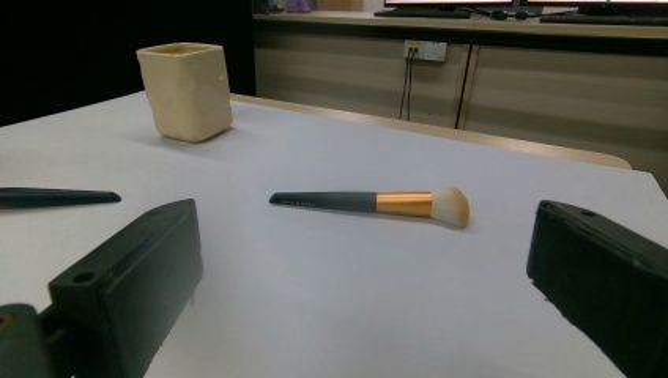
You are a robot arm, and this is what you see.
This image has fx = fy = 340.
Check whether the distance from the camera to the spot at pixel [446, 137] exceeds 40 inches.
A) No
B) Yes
A) No
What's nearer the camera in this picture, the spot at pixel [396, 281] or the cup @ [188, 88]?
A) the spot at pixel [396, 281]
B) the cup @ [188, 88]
A) the spot at pixel [396, 281]
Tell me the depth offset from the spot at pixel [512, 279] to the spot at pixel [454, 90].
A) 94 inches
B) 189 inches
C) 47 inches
C) 47 inches
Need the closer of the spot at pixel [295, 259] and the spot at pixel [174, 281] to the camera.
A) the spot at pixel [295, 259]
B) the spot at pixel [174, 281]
B) the spot at pixel [174, 281]
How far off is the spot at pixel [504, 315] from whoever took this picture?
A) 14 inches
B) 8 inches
B) 8 inches
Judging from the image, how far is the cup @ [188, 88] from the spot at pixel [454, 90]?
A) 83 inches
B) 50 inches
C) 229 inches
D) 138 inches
B) 50 inches
